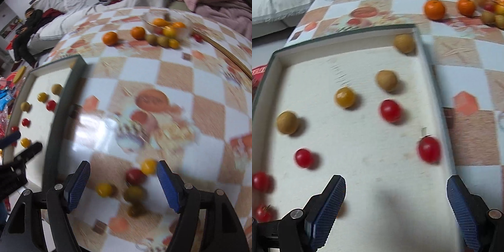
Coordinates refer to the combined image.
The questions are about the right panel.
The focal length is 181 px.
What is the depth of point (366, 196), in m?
0.157
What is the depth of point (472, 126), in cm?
18.3
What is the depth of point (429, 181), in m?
0.161
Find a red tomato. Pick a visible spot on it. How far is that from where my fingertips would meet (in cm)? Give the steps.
Where the fingertips would meet: pixel (395, 177), depth: about 13.1 cm
Red tomato: pixel (390, 111), depth: about 16.9 cm
Forward = object depth - fingertip depth = 16.9 - 13.1 = 3.8 cm
Right of the fingertips: about -0.5 cm
Down from the fingertips: about -5.3 cm
Total distance = sqrt(forward^2 + right^2 + down^2) = sqrt(3.8^2 + (-0.5)^2 + (-5.3)^2) = 6.5 cm
